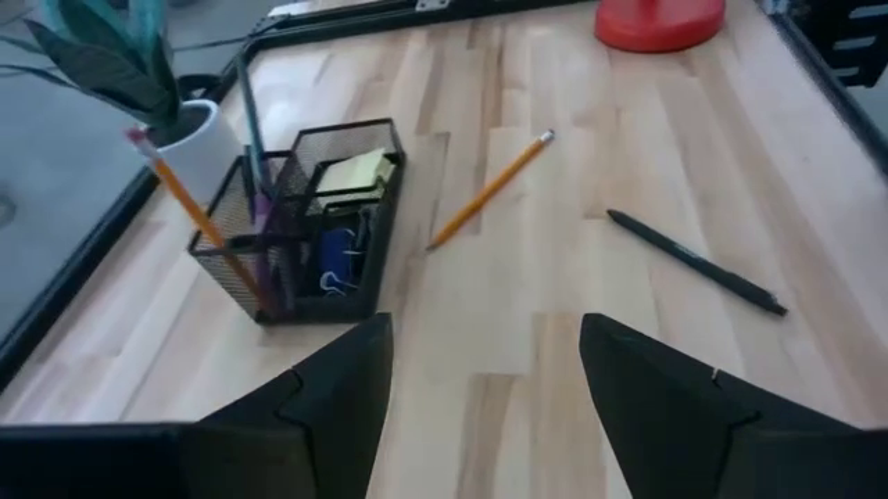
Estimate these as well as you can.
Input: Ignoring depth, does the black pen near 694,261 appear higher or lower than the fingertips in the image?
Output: higher
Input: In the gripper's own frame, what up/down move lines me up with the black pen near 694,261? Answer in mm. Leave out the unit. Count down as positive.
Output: 66
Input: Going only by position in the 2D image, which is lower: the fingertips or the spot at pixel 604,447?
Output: the spot at pixel 604,447
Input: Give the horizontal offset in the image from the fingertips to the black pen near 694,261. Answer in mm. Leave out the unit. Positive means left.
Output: -178
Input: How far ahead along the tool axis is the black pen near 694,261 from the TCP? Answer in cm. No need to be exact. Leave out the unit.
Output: 22
